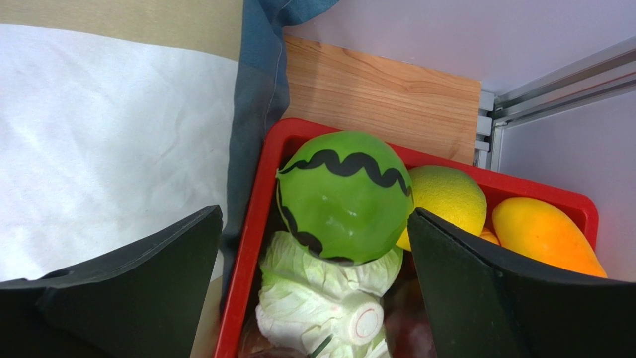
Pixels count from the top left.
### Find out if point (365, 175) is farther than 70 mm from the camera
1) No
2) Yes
2

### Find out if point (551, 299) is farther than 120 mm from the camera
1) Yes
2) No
2

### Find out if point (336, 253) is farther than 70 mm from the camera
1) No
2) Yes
2

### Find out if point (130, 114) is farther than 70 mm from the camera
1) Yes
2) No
1

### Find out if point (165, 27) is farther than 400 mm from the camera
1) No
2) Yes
1

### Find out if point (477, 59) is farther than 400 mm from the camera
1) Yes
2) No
2

